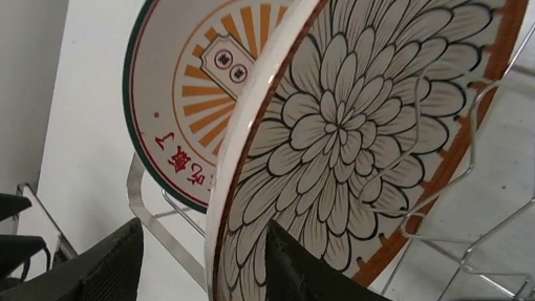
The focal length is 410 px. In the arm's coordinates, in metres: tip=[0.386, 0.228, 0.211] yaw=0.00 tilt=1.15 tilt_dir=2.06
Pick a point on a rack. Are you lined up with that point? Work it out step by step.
Rack: at (487, 226)
Where the gripper would land, going straight down: (415, 216)
Gap right in the image ≈ 0.043 m
Gap up in the image ≈ -0.004 m
Image right, in the arm's axes = (cos(yaw), sin(yaw)) = (cos(0.00), sin(0.00)) = (1.000, 0.000)
Image up, in the arm's axes = (-sin(yaw), cos(yaw)) = (0.000, 1.000)
Move = gap right · image right + gap up · image up = 0.043 · (1.000, 0.000) + (-0.004) · (0.000, 1.000) = (0.043, -0.004) m
New position = tip + move = (0.386, 0.228) + (0.043, -0.004) = (0.429, 0.224) m
Length of the move = √(0.043² + (-0.004)²) = 0.043 m
Lined up (within 0.02 m)? 0.043 ≥ 0.02, so no
